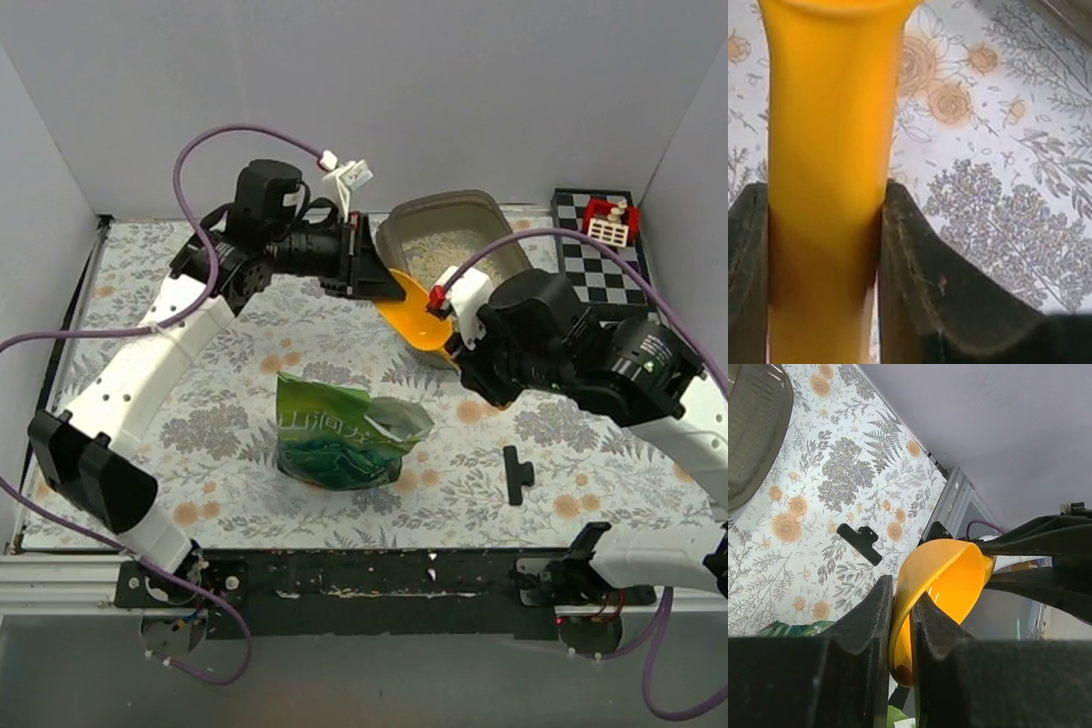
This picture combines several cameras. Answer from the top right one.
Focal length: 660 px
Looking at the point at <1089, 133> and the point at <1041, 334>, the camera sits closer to the point at <1041, 334>.
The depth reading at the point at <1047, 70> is forty-eight centimetres.
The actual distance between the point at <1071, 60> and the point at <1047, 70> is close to two centimetres.
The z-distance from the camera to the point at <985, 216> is forty-nine centimetres.
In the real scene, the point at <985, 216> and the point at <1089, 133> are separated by ten centimetres, point to point.
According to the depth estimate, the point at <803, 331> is fourteen centimetres from the camera.
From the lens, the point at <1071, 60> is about forty-eight centimetres away.
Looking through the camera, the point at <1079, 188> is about fifty centimetres away.
